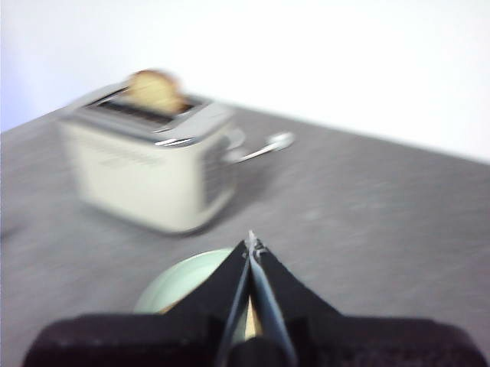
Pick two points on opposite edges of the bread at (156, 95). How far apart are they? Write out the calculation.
Actual size: about 5.8 cm
Opposite edges: (153, 109), (162, 72)
Apparent size = sqrt((162 - 153)^2 + (109 - 72)^2) = 38 px
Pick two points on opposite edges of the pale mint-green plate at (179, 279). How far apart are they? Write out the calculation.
Actual size: about 14.7 cm
Opposite edges: (135, 310), (227, 248)
Apparent size = sqrt((227 - 135)^2 + (310 - 248)^2) = 111 px
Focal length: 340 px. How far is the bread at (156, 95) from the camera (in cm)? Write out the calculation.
Depth = focal length * actual size / apparent size = 340 * 5.8 / 38 = 51.9 cm
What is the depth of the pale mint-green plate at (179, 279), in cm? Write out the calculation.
Depth = focal length * actual size / apparent size = 340 * 14.7 / 111 = 45.0 cm
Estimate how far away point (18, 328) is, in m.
0.43
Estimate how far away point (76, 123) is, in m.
0.50
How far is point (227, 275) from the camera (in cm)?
9.9
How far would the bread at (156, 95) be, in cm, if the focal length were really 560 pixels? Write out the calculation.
Depth = focal length * actual size / apparent size = 560 * 5.8 / 38 = 85.5 cm
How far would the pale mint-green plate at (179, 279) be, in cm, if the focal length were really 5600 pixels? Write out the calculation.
Depth = focal length * actual size / apparent size = 5600 * 14.7 / 111 = 741.6 cm
